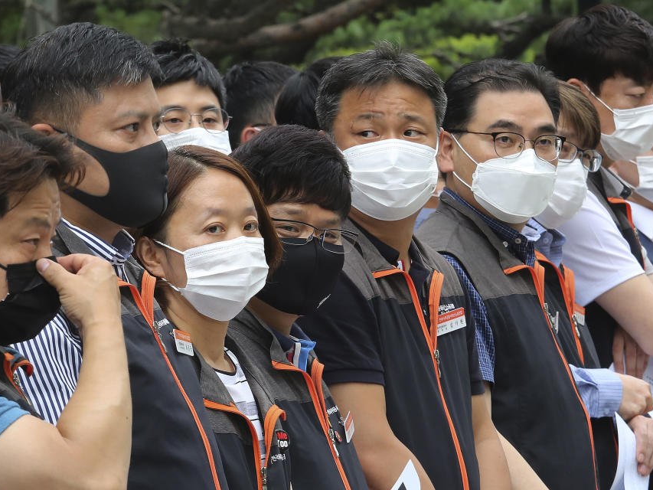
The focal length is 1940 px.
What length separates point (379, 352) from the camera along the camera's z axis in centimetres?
628

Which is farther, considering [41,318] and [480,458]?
[480,458]

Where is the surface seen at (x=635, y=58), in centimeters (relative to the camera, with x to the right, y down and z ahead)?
(159, -96, 998)

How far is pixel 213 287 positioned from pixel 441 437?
1276 mm

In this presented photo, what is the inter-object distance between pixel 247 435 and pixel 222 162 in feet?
3.05

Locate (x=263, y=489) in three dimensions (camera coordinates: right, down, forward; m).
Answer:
(-0.17, 0.65, 5.20)

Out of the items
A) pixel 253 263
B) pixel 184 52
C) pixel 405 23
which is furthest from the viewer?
pixel 405 23

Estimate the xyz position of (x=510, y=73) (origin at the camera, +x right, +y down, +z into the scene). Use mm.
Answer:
(786, -729, 8269)

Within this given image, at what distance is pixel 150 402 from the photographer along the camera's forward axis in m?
4.80

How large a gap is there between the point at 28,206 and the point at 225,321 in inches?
57.3

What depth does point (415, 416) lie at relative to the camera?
6.38 m

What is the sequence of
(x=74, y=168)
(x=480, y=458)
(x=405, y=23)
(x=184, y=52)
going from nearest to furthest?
(x=74, y=168) → (x=480, y=458) → (x=184, y=52) → (x=405, y=23)

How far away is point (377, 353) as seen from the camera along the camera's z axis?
6206 millimetres

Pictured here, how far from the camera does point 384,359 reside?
20.8 ft

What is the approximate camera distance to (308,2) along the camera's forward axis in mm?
20955

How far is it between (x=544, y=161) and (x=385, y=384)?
2.06 meters

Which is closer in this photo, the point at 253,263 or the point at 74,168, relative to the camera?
the point at 74,168

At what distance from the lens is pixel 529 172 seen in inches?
314

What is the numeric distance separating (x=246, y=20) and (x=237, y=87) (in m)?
8.68

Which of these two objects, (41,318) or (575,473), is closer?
(41,318)

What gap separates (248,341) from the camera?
5892 mm

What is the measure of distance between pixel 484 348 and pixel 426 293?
63 centimetres

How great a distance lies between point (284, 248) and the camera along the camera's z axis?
20.0 feet
